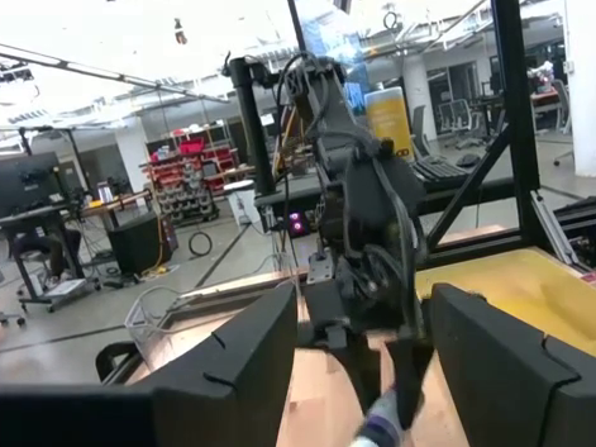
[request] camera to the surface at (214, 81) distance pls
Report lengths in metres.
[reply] I'd say 4.879 metres.
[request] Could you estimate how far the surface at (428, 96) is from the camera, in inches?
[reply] 165.1 inches, roughly.
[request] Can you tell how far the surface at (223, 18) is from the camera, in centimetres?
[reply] The camera is 446.5 centimetres from the surface at (223, 18).
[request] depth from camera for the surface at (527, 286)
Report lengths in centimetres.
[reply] It's about 57.9 centimetres away.
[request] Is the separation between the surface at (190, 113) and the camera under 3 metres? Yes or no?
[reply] No.
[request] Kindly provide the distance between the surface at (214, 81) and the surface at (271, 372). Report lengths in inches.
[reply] Around 203.9 inches, point to point.
